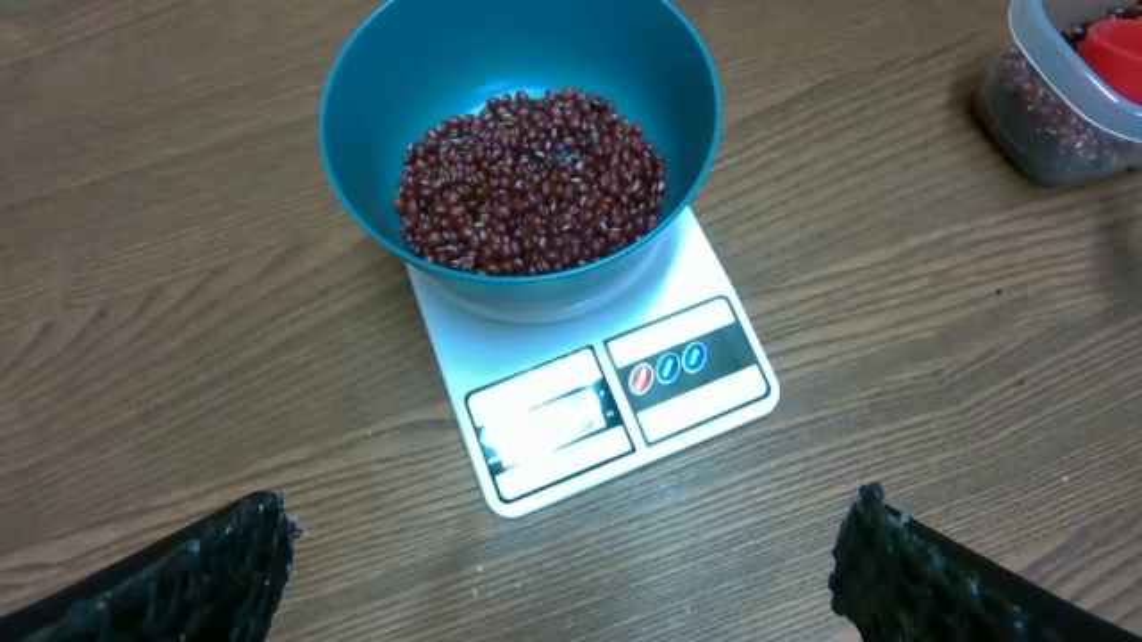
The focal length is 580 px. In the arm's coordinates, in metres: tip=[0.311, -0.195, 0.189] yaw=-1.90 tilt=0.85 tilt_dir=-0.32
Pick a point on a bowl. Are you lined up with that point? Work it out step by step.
Bowl: pixel (348, 90)
Spot straight below the gripper: (575, 548)
Offset right in the picture ≈ -0.100 m
Offset up in the picture ≈ 0.186 m
Picture right, in the arm's axes = (cos(yaw), sin(yaw)) = (cos(-1.90), sin(-1.90)) = (-0.323, -0.946)
Picture up, in the arm's axes = (-sin(yaw), cos(yaw)) = (0.946, -0.323)
Move = offset right × picture right + offset up × picture up = -0.100 × (-0.323, -0.946) + 0.186 × (0.946, -0.323) = (0.208, 0.035) m
New position = tip + move = (0.311, -0.195) + (0.208, 0.035) = (0.519, -0.160) m
Distance to move = √(0.208² + 0.035²) = 0.211 m
Lined up (within 0.02 m)? 0.211 ≥ 0.02, so no
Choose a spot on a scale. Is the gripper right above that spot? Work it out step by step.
Scale: pixel (732, 305)
Spot straight below the gripper: (575, 548)
Offset right in the picture ≈ 0.080 m
Offset up in the picture ≈ 0.116 m
Picture right, in the arm's axes = (cos(yaw), sin(yaw)) = (cos(-1.90), sin(-1.90)) = (-0.323, -0.946)
Picture up, in the arm's axes = (-sin(yaw), cos(yaw)) = (0.946, -0.323)
Move = offset right × picture right + offset up × picture up = 0.080 × (-0.323, -0.946) + 0.116 × (0.946, -0.323) = (0.084, -0.113) m
New position = tip + move = (0.311, -0.195) + (0.084, -0.113) = (0.395, -0.308) m
Distance to move = √(0.084² + (-0.113)²) = 0.141 m
Lined up (within 0.02 m)? 0.141 ≥ 0.02, so no
